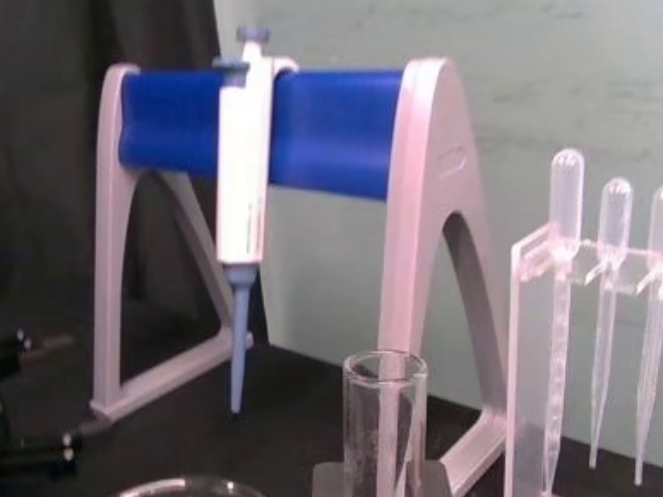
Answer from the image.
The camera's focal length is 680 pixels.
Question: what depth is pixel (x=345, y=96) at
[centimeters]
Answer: It's roughly 37.3 centimeters from the lens.

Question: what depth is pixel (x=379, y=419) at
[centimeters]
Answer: It's roughly 13.9 centimeters from the lens.

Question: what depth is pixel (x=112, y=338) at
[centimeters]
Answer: It's roughly 55.2 centimeters from the lens.

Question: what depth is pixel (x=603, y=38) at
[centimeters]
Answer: It's roughly 64.9 centimeters from the lens.

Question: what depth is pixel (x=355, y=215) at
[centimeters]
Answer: It's roughly 91.2 centimeters from the lens.

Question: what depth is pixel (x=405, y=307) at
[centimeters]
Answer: It's roughly 34.9 centimeters from the lens.

